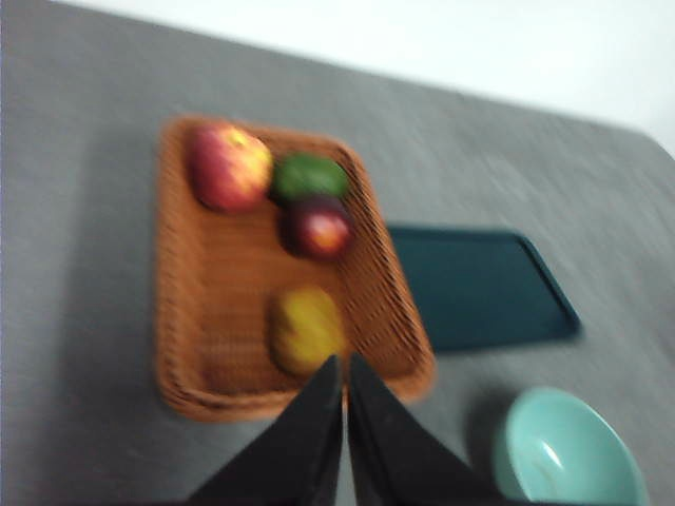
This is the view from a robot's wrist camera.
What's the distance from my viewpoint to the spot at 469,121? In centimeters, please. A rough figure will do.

about 80 cm

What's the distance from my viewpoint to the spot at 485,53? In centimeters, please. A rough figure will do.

about 84 cm

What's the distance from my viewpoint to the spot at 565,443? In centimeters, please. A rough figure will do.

about 42 cm

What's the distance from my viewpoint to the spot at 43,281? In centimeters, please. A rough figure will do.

about 36 cm

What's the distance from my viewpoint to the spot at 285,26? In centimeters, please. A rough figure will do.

about 71 cm

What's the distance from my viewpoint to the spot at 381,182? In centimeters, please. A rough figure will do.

about 60 cm

